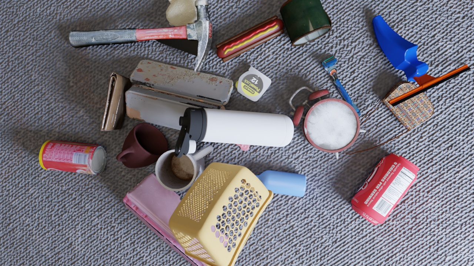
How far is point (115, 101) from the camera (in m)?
0.71
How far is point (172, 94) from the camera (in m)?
0.70
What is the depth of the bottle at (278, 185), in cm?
72.8
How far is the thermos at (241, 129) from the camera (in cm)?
67.9
